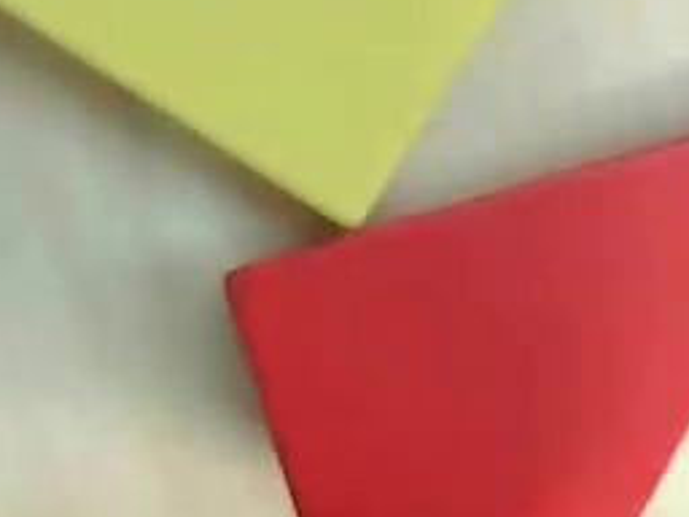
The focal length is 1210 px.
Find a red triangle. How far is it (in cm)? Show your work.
Position in the image: (485, 370)
Edge pixels: (541, 177), (638, 514)
Size in the image = √((638 − 541)² + (514 − 177)²) = 351 px
Real size ≈ 3.8 cm
Distance = focal length × real size / size in the image = 1210 × 3.8 / 351 = 13.1 cm
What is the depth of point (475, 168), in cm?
13.0
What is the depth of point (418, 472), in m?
0.13
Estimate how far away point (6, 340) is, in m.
0.13
